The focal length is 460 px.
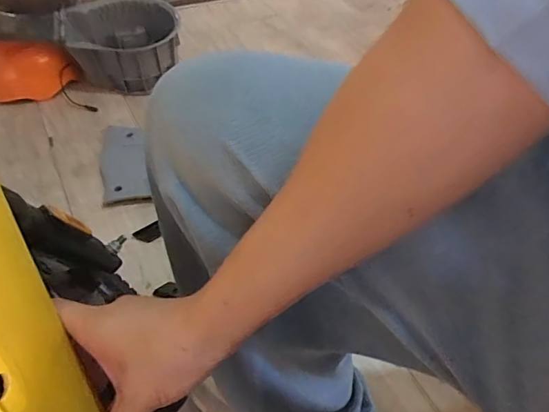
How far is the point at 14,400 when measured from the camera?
23.9 cm

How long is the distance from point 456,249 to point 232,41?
4.200ft

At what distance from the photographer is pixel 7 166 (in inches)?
33.76

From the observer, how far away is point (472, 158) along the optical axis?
205 mm

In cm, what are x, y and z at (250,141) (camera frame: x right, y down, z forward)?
(-1.4, -3.9, 27.7)

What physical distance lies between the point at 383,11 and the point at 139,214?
1305 mm

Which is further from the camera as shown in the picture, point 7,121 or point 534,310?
point 7,121

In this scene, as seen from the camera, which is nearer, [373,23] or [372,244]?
[372,244]

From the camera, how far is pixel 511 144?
202mm

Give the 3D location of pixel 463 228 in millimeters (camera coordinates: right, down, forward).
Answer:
(117, 14, 278)

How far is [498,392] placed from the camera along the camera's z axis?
0.823 feet

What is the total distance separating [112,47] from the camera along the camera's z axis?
41.84 inches

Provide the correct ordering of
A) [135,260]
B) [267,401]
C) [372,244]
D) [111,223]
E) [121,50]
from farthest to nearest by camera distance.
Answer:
[121,50] → [111,223] → [135,260] → [267,401] → [372,244]

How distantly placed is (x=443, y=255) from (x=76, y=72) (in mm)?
1066

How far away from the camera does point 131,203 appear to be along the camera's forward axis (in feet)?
3.041

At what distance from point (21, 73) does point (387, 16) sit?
1.273 metres

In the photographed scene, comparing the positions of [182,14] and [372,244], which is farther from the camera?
[182,14]

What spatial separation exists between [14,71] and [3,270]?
0.919 m

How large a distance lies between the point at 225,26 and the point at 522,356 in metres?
1.349

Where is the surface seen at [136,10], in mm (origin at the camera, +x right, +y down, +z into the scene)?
(-360, -511, 1230)

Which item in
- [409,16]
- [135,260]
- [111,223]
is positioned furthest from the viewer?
[111,223]

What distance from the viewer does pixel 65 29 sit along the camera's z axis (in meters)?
1.087

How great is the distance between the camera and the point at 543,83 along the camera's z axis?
0.598 ft
